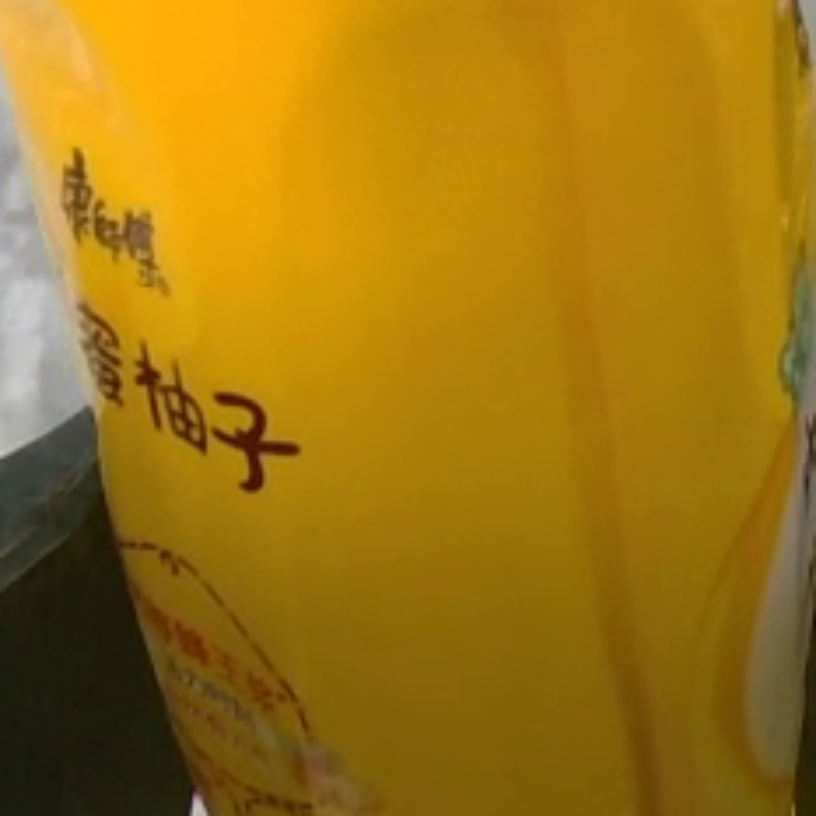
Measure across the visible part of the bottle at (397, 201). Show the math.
Physical size ≈ 4.4 cm
Edges: (41, 210), (814, 192)
Size in pixels = √((814 - 41)² + (210 - 192)²) = 773 px
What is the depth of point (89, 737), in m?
0.096
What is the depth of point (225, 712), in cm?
8.7
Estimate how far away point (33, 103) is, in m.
0.071
